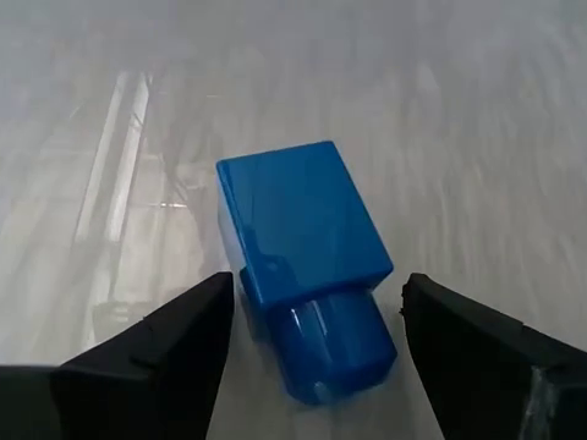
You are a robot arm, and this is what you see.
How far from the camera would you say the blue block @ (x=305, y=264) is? 83 millimetres
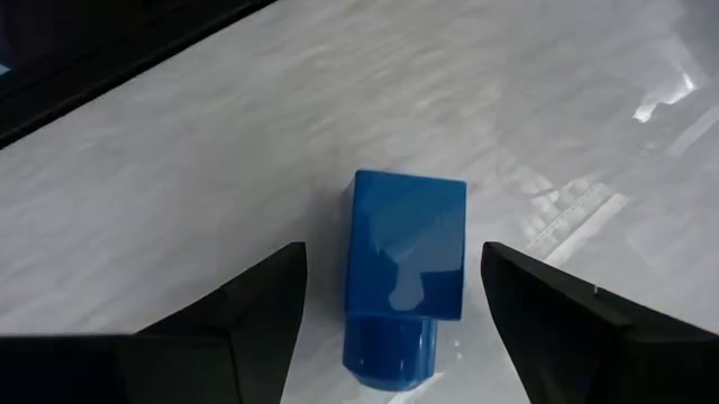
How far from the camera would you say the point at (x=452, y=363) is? 126 millimetres
